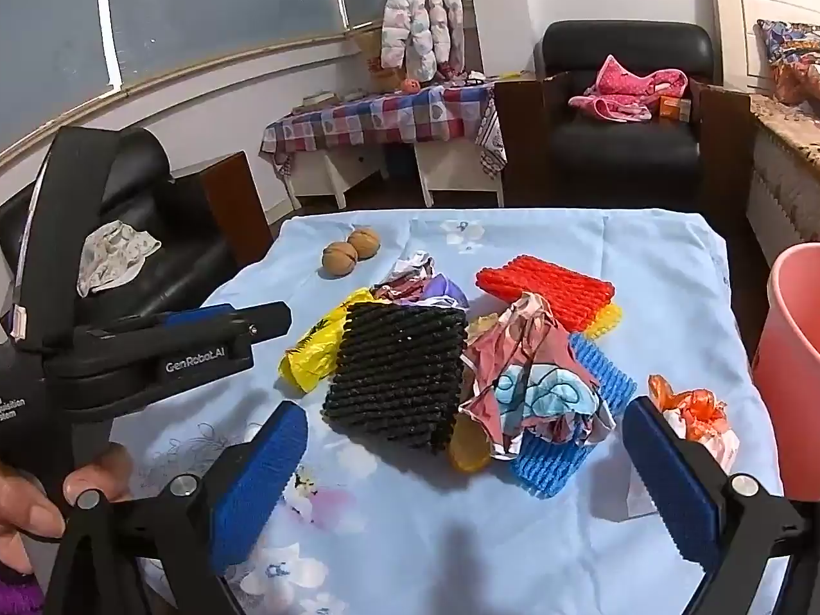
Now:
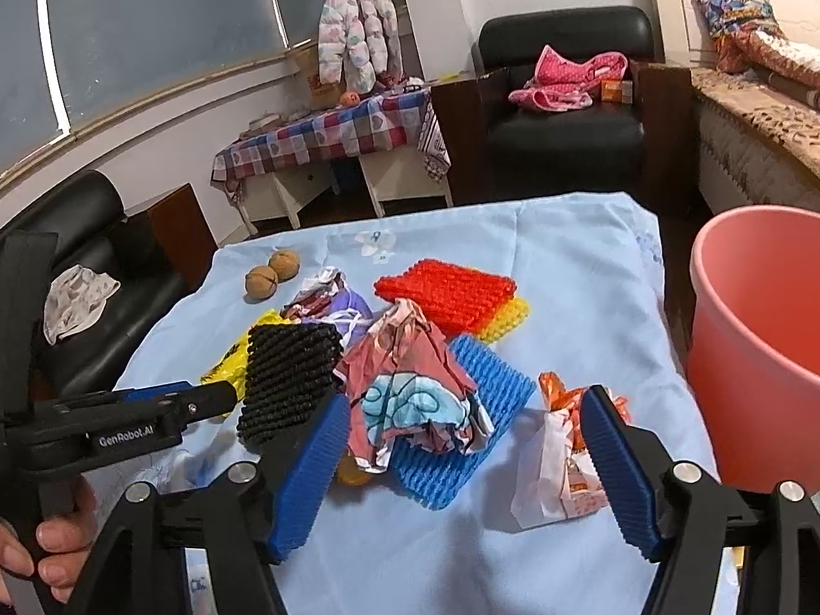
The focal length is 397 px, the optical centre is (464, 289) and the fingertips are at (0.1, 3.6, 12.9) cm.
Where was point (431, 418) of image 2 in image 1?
[574, 408]
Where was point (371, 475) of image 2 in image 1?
[493, 461]
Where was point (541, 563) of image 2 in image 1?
[646, 549]
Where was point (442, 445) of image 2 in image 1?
[565, 435]
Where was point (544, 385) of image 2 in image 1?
[654, 387]
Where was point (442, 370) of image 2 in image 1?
[574, 364]
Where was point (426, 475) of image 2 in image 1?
[538, 464]
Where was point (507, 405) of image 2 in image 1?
[613, 403]
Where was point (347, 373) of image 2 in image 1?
[476, 360]
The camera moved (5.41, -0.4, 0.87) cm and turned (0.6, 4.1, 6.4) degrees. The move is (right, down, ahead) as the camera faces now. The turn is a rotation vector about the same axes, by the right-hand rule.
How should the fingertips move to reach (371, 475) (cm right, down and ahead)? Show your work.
Same point in image 1: (493, 461)
Lens distortion: too large to triangulate
Depth ≈ 18.1 cm
Right of the camera ≈ -4.7 cm
Down from the camera ≈ 9.4 cm
From the fingertips = (right, down, depth) − fingertips = (-4.7, 9.4, 18.1) − (0.1, 3.6, 12.9) = (-4.8, 5.8, 5.2) cm
Between the fingers? no
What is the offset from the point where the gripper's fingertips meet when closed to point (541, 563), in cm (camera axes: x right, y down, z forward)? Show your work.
Same point in image 1: (646, 549)
Lens distortion: too large to triangulate
Depth ≈ 13.9 cm
Right of the camera ≈ 3.3 cm
Down from the camera ≈ 11.8 cm
From the fingertips = (right, down, depth) − fingertips = (3.3, 11.8, 13.9) − (0.1, 3.6, 12.9) = (3.2, 8.2, 1.0) cm
Between the fingers? no
